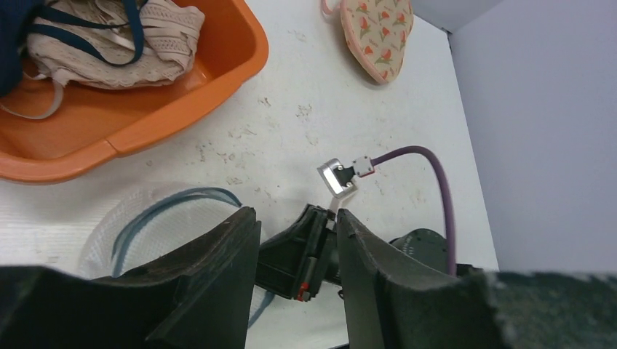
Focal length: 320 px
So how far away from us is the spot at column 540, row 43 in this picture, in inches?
28.8 in
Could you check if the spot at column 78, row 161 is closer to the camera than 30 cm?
yes
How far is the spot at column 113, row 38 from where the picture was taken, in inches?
12.7 in
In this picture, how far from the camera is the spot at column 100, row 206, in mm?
317 mm
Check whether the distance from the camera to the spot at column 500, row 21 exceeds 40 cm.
yes
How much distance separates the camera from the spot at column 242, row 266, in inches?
4.5 in
